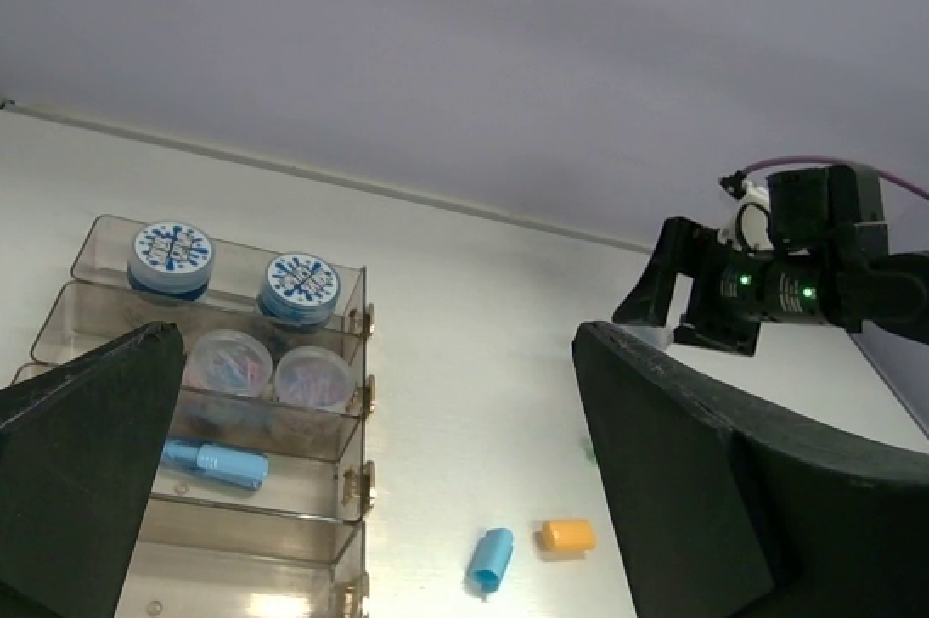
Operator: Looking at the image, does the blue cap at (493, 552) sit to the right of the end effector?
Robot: Yes
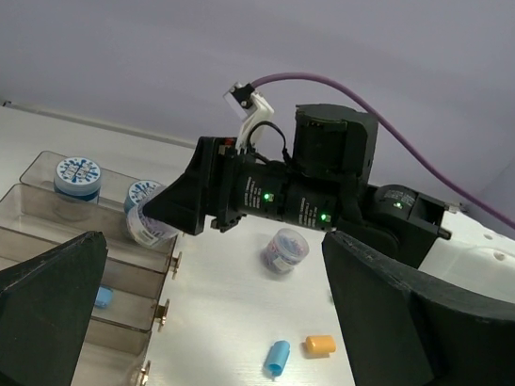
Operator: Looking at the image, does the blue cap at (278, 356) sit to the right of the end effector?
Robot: Yes
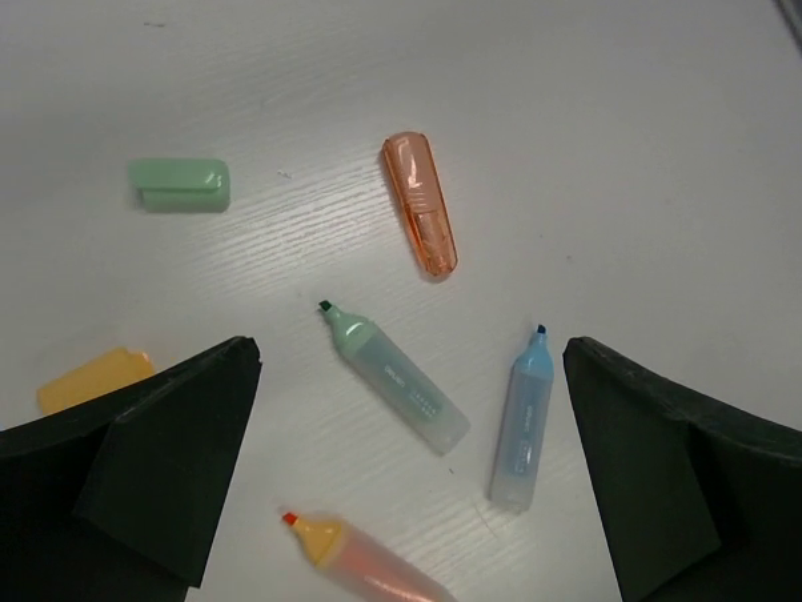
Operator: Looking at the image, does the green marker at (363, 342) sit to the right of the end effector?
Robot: No
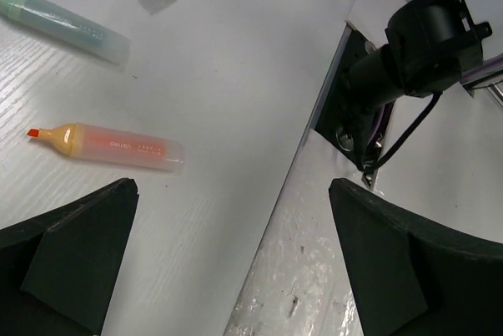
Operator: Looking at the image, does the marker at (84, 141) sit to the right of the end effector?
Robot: No
